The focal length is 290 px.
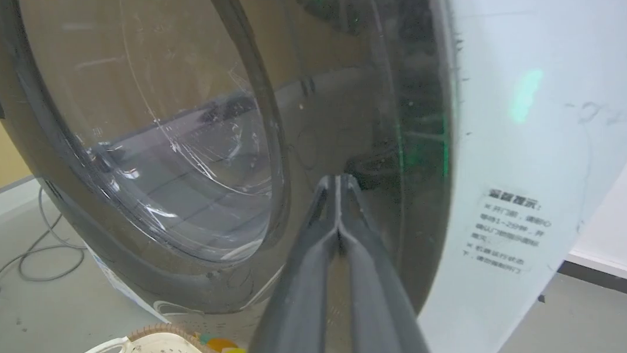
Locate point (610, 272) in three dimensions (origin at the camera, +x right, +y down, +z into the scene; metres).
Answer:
(0.670, 0.219, 0.581)

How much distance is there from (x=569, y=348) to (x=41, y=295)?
1.105 meters

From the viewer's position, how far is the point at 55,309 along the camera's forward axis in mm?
597

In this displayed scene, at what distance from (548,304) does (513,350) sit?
17.2 centimetres

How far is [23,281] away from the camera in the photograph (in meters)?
0.645

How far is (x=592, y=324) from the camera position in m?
0.566

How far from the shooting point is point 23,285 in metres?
0.638

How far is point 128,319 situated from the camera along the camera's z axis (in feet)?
1.910

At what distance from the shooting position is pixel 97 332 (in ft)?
1.837

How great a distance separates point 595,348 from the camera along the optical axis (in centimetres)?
52.7

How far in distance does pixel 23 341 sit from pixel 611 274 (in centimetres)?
122.3

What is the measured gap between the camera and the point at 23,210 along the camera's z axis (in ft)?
2.762

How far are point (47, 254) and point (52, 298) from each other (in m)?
0.152

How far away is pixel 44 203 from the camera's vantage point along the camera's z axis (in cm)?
87.4

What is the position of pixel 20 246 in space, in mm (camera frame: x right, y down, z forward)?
(-736, 175, 731)

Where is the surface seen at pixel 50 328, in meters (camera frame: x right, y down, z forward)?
(-0.508, 0.293, 0.562)
